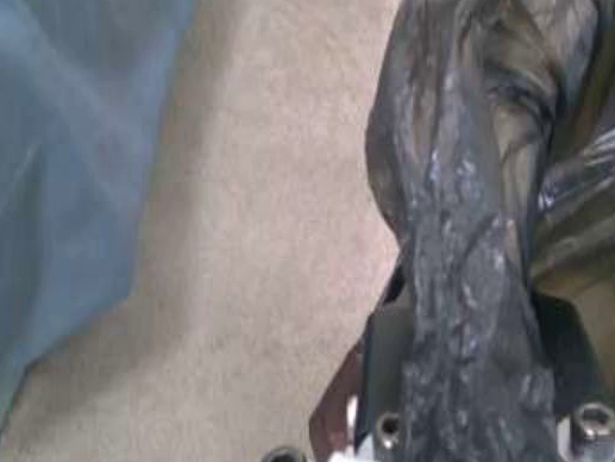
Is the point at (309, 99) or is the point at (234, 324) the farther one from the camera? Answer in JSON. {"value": "point at (309, 99)"}
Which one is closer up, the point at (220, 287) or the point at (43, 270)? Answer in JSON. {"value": "point at (43, 270)"}
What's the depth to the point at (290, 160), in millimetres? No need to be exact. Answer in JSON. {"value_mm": 640}
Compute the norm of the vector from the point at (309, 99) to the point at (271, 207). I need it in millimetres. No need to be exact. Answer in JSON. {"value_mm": 128}
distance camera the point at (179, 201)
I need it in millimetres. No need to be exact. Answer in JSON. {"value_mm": 599}
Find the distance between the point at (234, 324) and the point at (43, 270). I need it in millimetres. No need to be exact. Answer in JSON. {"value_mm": 195}
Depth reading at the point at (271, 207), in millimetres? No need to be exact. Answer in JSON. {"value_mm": 608}
